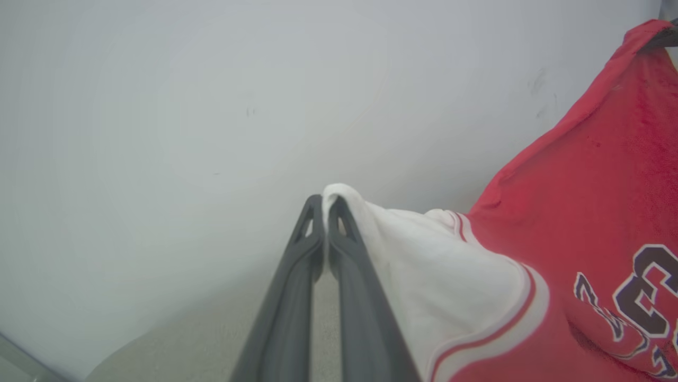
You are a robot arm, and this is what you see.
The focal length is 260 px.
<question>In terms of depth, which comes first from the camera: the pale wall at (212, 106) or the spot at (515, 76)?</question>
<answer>the pale wall at (212, 106)</answer>
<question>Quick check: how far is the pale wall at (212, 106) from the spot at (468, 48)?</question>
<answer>about 54.1 centimeters</answer>
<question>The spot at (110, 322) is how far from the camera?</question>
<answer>about 56.8 centimeters</answer>
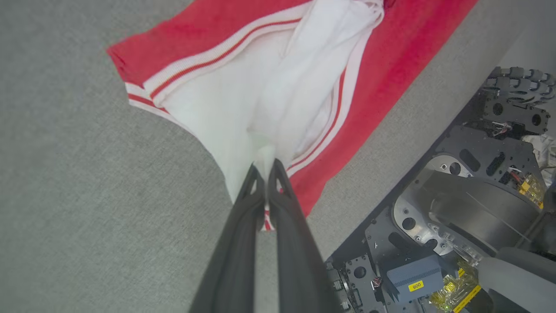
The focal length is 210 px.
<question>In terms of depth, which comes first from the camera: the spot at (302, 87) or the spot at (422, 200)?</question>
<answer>the spot at (302, 87)</answer>
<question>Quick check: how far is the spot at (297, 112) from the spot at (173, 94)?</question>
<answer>about 9.1 centimeters</answer>
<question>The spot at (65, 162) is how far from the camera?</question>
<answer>about 16.3 centimeters</answer>
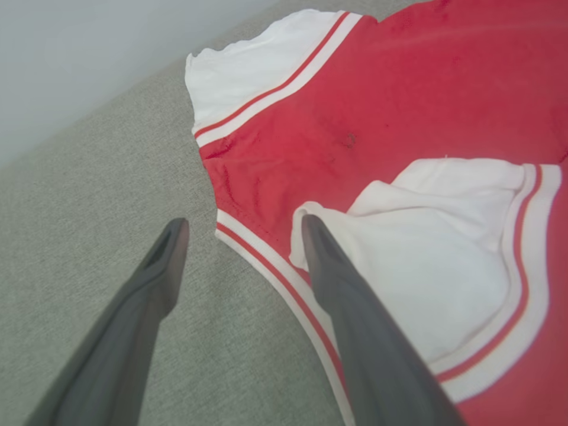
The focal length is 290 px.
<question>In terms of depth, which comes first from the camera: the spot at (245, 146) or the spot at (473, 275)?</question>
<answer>the spot at (473, 275)</answer>
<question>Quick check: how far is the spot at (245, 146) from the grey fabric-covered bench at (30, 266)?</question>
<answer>about 18.1 centimeters</answer>
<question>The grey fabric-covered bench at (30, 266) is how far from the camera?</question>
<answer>about 19.4 centimeters</answer>
